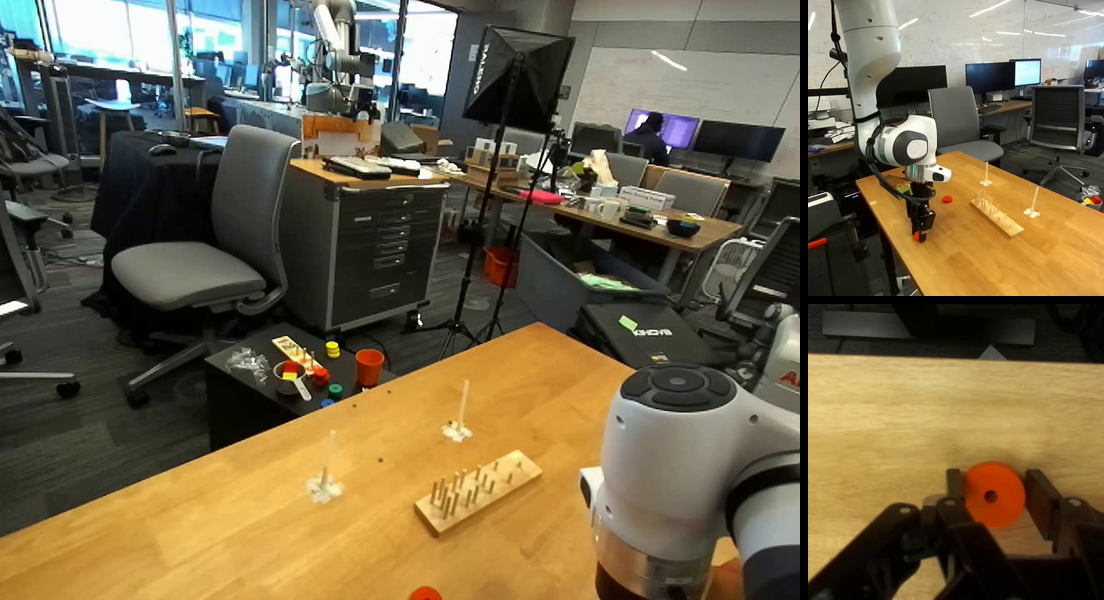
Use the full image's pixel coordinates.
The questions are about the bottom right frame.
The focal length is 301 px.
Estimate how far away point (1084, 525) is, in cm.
10.2
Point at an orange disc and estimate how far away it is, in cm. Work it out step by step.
Position in the image: (1003, 492)
Edges: (990, 461), (998, 527)
Size in the image = √((998 - 990)² + (527 - 461)²) = 66 px
Physical size ≈ 3.6 cm
Depth = focal length · physical size / size in the image = 301 · 3.6 / 66 = 16.4 cm
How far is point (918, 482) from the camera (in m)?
0.178
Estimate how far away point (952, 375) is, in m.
0.168
